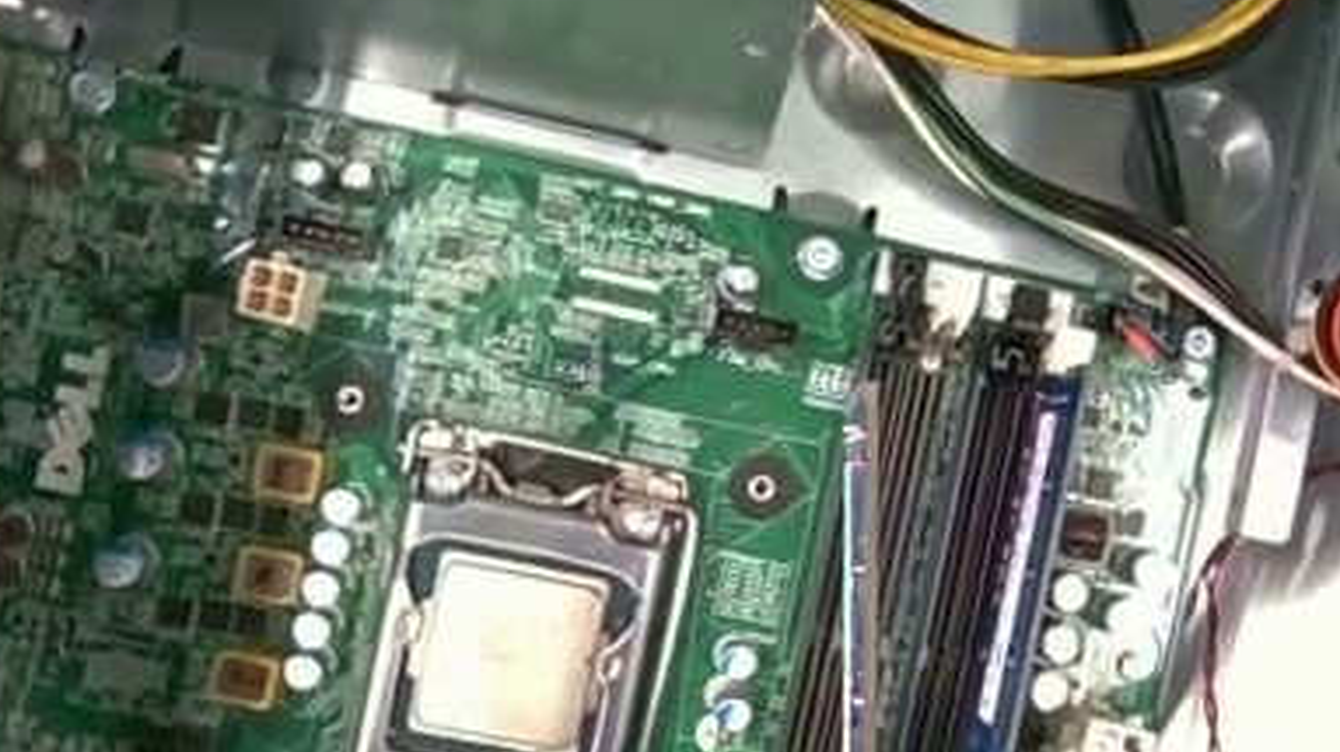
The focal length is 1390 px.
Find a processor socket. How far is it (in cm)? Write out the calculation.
Pixel: (526, 638)
Edges: (385, 621), (661, 669)
Span in the image = sqrt((661 - 385)^2 + (669 - 621)^2) = 280 px
Actual span: about 4.9 cm
Distance from the camera = focal length * actual span / span in the image = 1390 * 4.9 / 280 = 24.3 cm
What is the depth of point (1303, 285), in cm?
26.8
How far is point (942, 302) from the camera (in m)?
0.24
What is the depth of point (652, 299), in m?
0.25
